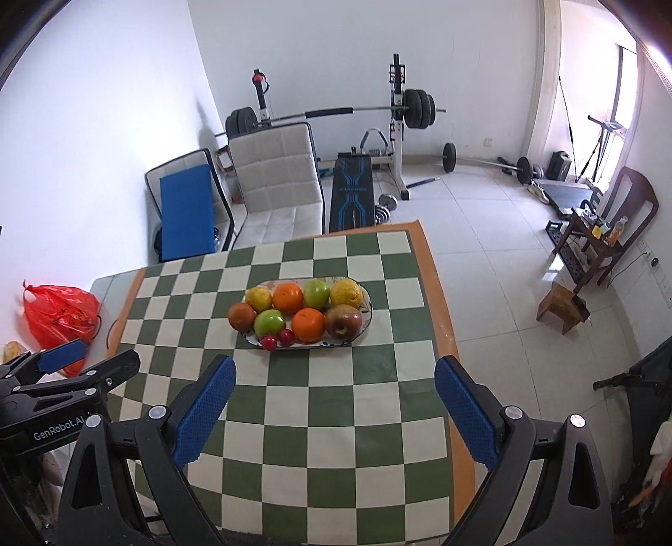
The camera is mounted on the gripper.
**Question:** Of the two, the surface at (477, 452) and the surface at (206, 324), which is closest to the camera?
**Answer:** surface at (477, 452)

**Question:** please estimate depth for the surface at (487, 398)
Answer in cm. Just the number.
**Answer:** 7.7

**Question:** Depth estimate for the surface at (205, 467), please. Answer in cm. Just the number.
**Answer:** 33.8

